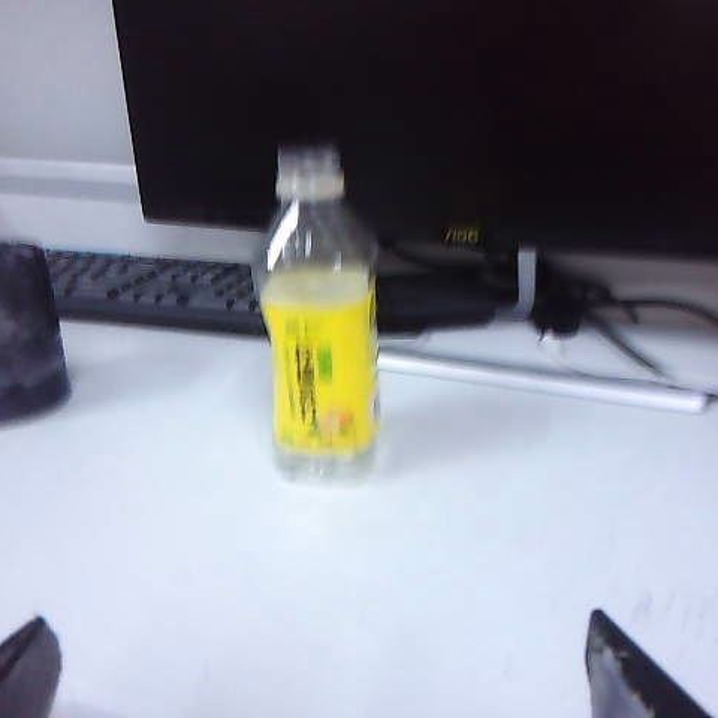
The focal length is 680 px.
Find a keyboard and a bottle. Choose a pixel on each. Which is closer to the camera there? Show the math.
Keyboard: at (108, 287), depth ~ 58.9 cm
Bottle: at (314, 277), depth ~ 30.7 cm
Comparison: 30.7 < 58.9
Closer to the camera: bottle
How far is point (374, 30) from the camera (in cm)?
44.2
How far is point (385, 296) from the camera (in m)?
0.540
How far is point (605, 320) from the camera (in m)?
0.551
